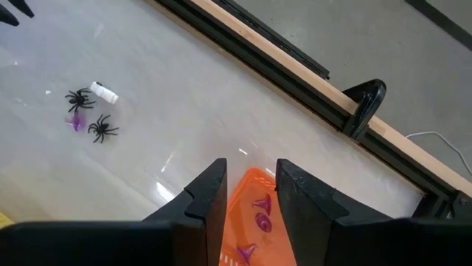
Shove the small black plastic spider at column 99, row 126 away from the black frame rail at column 439, row 203: does it go left or right in this picture?
left
From the camera's view, does the black frame rail at column 439, row 203 add to the count of things on the gripper's left side?
no
To look directly at the small black plastic spider at column 99, row 126, should a person sharing the camera's viewpoint turn right or left?
left
